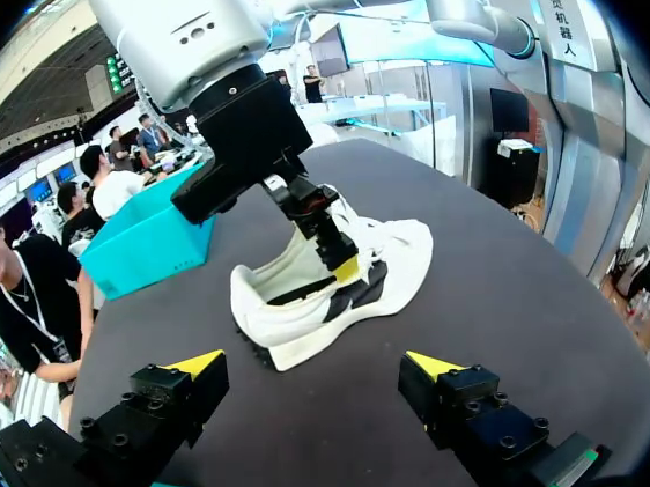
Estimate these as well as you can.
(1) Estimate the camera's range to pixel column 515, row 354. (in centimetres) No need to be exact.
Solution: 20 centimetres.
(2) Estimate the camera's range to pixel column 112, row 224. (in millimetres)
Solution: 499 millimetres.
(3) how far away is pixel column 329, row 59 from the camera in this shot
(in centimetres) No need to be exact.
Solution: 476 centimetres.
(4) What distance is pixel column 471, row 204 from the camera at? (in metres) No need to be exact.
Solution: 0.47 metres.
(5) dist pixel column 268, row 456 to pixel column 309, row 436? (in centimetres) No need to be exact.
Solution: 5 centimetres.
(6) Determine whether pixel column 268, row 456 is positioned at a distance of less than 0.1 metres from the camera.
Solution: Nope.
